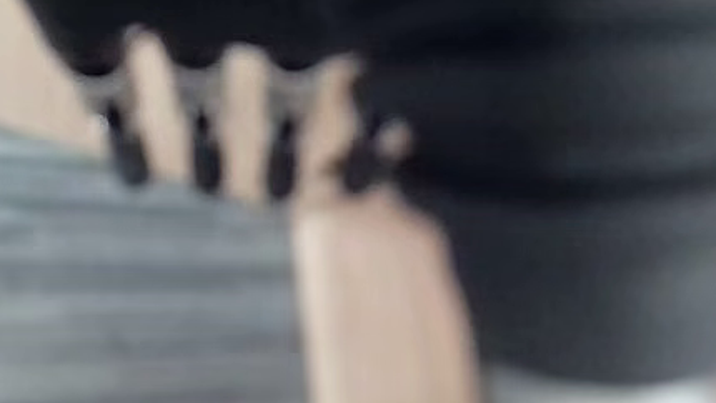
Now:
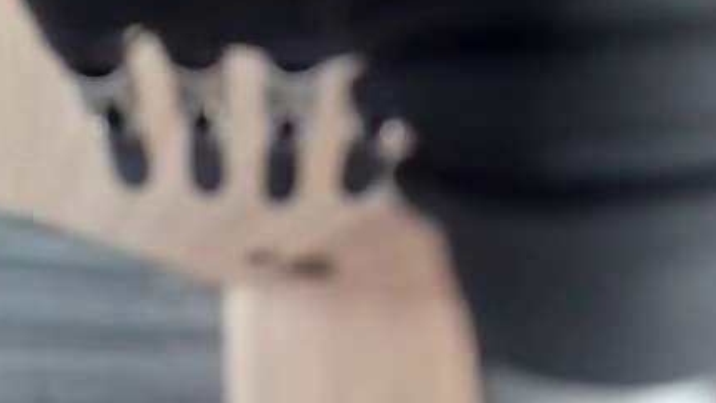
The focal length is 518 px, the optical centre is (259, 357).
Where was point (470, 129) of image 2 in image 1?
on the gripper
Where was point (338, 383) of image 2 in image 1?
[429, 311]
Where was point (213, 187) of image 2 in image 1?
on the gripper
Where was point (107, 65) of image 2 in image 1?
on the gripper
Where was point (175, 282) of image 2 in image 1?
[242, 219]
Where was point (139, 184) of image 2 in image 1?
on the gripper
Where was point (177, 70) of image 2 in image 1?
on the gripper
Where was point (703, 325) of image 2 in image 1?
on the gripper
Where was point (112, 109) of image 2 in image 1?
on the gripper
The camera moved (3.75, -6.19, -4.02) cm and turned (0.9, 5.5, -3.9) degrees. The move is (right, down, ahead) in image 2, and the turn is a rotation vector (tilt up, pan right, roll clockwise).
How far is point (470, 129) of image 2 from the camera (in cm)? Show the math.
Match in image 1: it moves with the camera, so can't triangulate
Depth ≈ 6.2 cm
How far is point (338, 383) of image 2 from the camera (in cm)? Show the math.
Match in image 1: (429, 311)
Lens distortion: small
With the camera's turn undone = (429, 311) rotated by (-0.9, -5.5, 3.9) degrees = (378, 330)
Parallax in y = 330 − 383 = -53 px
Pixels from centre = 330 − 357 = -27 px
Depth = (focal length × move down − pixels from centre × move ahead) ÷ parallax = (518 × (-6.19) − (-27) × (-4.02)) ÷ (-53) = (-3206.42 − 108.54) ÷ (-53) = -3314.96 ÷ (-53) = 62.5 cm
